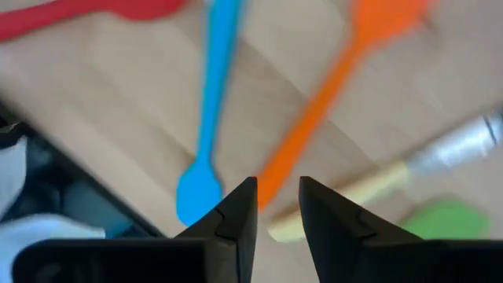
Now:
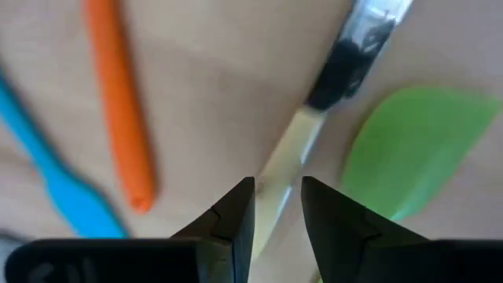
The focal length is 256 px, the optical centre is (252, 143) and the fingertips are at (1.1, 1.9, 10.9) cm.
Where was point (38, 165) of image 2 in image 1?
[195, 159]
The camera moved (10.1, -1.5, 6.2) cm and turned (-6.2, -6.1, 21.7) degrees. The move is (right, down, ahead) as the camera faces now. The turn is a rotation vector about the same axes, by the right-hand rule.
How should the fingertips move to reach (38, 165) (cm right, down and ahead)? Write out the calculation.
Same point in image 1: (195, 159)
Lens distortion: small
Without the rotation = (195, 159) rotated by (6.2, 6.1, -21.7) degrees = (227, 146)
Shift in x = 227 - 38 = 189 px
Pixels from centre = 227 - 252 = -25 px
Depth = (focal length * move right - pixels from centre * move ahead) / shift = (256 * 10.1 - (-25) * 6.2) / 189 = (2585.6 - (-155)) / 189 = 2740.6 / 189 = 14.5 cm
Right of the camera: about -12.3 cm
Down from the camera: about 1.3 cm
From the fingertips = (right, down, depth) - fingertips = (-12.3, 1.3, 14.5) - (1.1, 1.9, 10.9) = (-13.4, -0.6, 3.6) cm
Between the fingers? no
